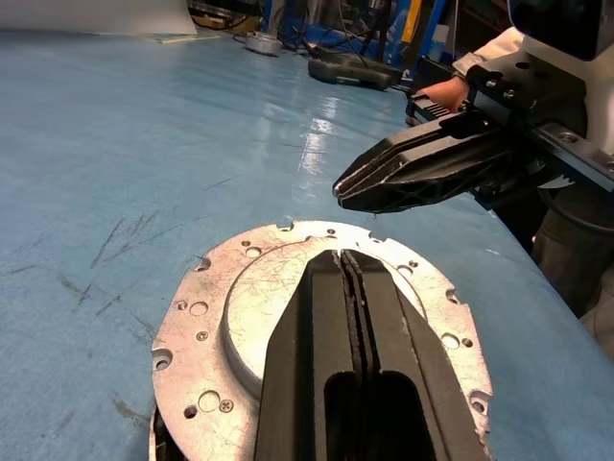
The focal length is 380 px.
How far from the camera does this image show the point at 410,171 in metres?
0.151

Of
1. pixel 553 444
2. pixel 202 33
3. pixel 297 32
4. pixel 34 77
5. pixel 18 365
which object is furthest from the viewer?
pixel 297 32

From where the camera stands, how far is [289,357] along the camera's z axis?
0.214 ft

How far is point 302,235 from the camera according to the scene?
13.5 centimetres

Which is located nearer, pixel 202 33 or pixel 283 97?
pixel 283 97

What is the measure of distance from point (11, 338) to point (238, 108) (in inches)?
14.66

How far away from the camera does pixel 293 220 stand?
0.258 metres

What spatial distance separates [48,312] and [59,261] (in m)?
0.032

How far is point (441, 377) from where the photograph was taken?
62 mm

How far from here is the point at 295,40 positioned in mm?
1069

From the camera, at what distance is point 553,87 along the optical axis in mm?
147

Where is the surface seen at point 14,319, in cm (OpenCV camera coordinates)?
(-11.0, 3.2, 14.0)

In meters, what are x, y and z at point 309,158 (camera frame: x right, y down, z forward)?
(0.002, -0.072, 0.367)

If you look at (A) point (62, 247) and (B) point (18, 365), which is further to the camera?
(A) point (62, 247)

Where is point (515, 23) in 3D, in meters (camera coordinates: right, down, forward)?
(0.090, -0.091, 0.161)

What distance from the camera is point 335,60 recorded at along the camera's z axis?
793 millimetres

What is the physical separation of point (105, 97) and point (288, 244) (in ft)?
1.130

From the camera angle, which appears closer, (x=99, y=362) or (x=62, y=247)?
(x=99, y=362)

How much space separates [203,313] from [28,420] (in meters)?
0.066

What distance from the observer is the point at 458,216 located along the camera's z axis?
1.109 feet

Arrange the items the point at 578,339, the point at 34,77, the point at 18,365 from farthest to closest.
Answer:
the point at 34,77, the point at 578,339, the point at 18,365

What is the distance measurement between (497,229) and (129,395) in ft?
1.043

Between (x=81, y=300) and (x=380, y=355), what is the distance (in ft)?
0.461
